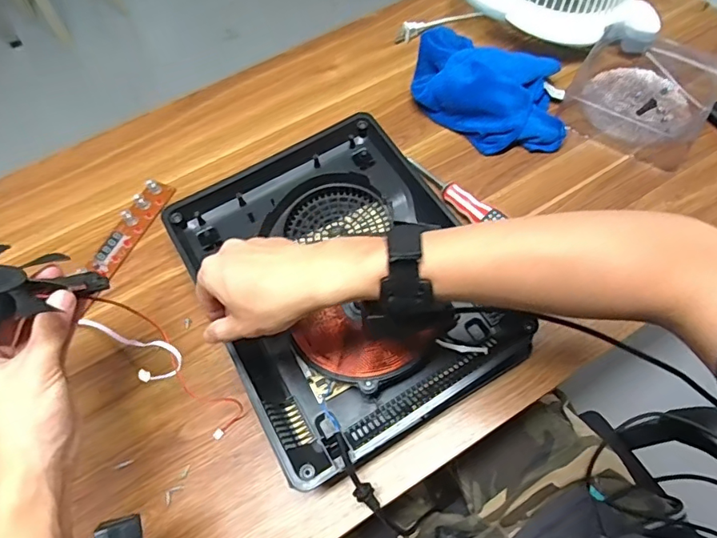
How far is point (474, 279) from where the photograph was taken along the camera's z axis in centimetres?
32.4

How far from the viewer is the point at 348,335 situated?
496 millimetres

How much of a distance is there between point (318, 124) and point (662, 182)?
0.449 meters

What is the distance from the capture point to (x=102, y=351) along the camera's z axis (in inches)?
21.80

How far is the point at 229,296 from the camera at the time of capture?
36.5 cm

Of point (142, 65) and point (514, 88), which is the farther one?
point (142, 65)

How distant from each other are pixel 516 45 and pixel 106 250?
25.36 inches

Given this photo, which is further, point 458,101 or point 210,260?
point 458,101

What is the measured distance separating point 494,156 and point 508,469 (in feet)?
1.327

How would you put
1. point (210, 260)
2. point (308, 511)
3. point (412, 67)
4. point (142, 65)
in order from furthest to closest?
point (142, 65) > point (412, 67) > point (308, 511) > point (210, 260)

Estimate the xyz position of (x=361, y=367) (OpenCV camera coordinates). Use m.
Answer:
(0.003, 0.093, 0.469)

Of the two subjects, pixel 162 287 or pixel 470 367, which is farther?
pixel 162 287

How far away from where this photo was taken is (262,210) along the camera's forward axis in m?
0.583

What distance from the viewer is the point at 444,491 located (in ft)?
3.293

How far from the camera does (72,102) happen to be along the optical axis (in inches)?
87.32

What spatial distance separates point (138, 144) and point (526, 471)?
0.673 metres

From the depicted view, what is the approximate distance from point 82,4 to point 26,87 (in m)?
0.415

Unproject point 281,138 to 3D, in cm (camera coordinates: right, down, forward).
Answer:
(-10.4, -17.8, 68.3)

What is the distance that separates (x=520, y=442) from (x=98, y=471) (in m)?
0.482

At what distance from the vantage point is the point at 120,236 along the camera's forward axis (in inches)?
24.31

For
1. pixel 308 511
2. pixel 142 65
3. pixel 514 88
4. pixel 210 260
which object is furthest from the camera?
pixel 142 65

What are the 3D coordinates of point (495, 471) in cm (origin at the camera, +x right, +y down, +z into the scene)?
(18.0, 26.4, 64.4)

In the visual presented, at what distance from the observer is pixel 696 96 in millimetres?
691
